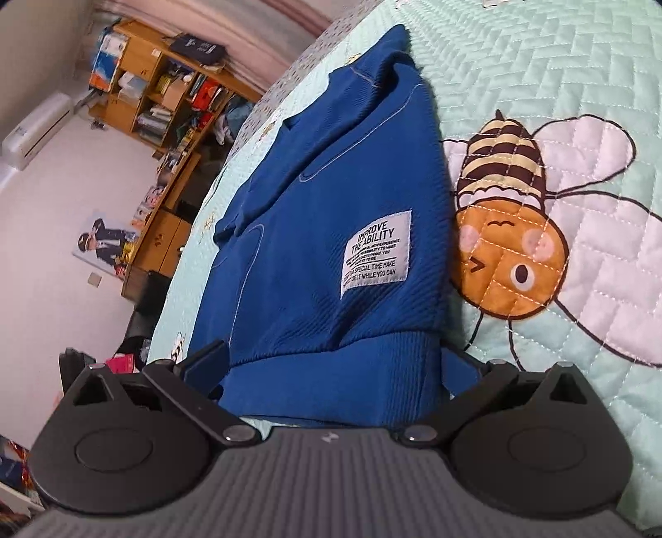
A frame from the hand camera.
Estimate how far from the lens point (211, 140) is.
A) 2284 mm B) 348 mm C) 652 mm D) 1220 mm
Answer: A) 2284 mm
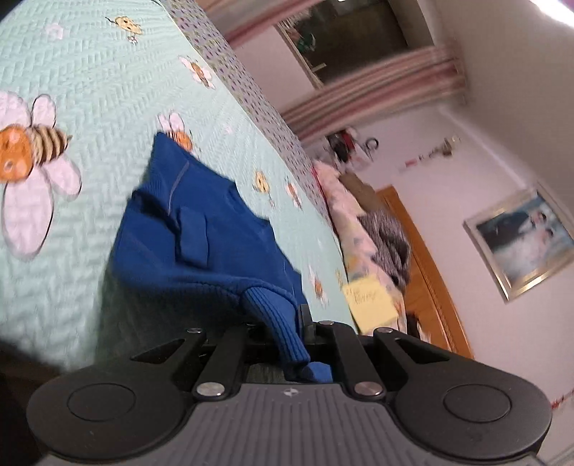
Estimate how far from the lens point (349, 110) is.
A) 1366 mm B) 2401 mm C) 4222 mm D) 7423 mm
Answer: B) 2401 mm
